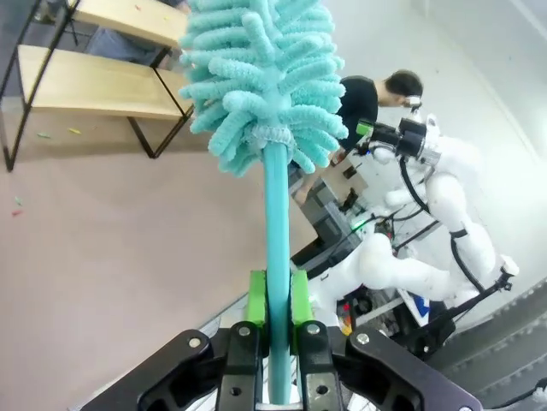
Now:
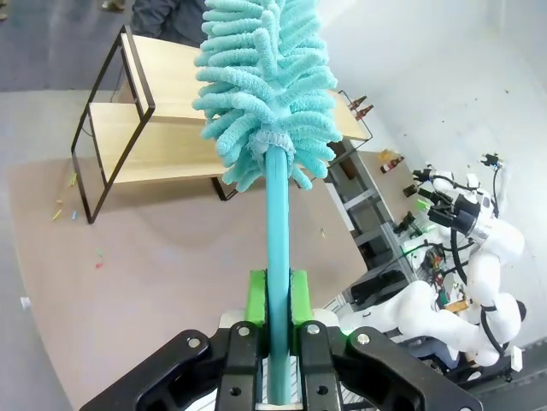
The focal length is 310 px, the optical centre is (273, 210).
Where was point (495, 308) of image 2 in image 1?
[465, 232]
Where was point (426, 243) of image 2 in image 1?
[373, 217]
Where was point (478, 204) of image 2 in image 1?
[423, 124]
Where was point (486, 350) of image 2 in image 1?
[465, 290]
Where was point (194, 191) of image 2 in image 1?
[121, 147]
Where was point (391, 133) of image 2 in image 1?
hidden
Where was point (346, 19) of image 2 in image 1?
hidden
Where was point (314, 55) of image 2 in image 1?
moved
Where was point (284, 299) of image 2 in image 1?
moved
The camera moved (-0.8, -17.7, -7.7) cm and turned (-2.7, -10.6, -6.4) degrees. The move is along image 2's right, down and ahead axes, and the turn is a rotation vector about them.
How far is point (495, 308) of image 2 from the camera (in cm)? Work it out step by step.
Same point in image 1: (465, 232)
Lens distortion: too large to triangulate
Depth ≈ 67.0 cm
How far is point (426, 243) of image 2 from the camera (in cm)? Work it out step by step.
Same point in image 1: (373, 217)
Lens distortion: too large to triangulate
Depth ≈ 202.6 cm
